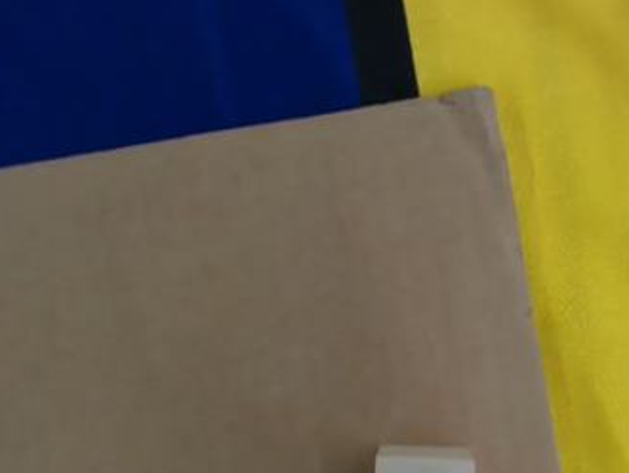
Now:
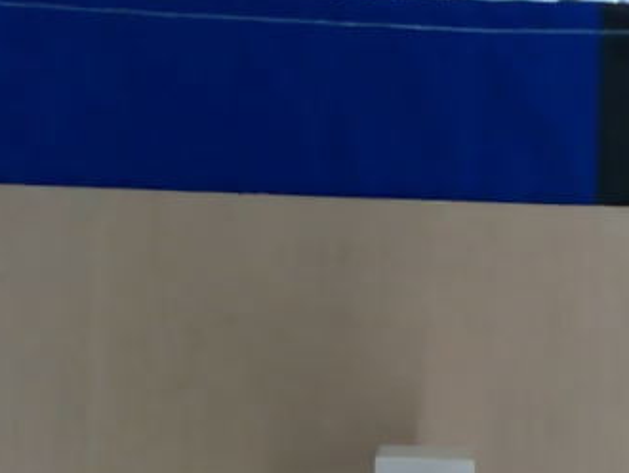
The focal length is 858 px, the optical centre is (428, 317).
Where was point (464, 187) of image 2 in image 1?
[219, 118]
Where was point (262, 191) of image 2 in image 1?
[8, 165]
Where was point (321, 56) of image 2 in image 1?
[44, 12]
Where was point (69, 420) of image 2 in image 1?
out of view
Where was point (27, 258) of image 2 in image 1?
out of view
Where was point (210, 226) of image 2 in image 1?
out of view
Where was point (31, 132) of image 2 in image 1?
out of view
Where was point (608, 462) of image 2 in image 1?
[426, 374]
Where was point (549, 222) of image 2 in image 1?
[314, 134]
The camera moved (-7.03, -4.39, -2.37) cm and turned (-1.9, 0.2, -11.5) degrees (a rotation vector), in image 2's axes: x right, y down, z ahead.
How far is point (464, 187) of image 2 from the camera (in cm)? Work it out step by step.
Same point in image 1: (219, 118)
Lens distortion: small
Without the rotation = (219, 118) rotated by (1.9, -0.2, 11.5) degrees = (261, 49)
Parallax in x = 261 - 464 = -203 px
Pixels from centre = 261 - 428 = -167 px
Depth = (focal length * move right - pixels from centre * move ahead) / parallax = (858 * (-7.03) - (-167) * (-2.37)) / (-203) = (-6031.74 - 395.79) / (-203) = -6427.53 / (-203) = 31.7 cm
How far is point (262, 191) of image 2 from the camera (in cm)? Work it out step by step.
Same point in image 1: (8, 165)
Lens distortion: small
Without the rotation = (8, 165) rotated by (1.9, -0.2, 11.5) degrees = (43, 53)
Parallax in x = 43 - 262 = -219 px
Pixels from centre = 43 - 428 = -385 px
Depth = (focal length * move right - pixels from centre * move ahead) / parallax = (858 * (-7.03) - (-385) * (-2.37)) / (-219) = (-6031.74 - 912.45) / (-219) = -6944.19 / (-219) = 31.7 cm
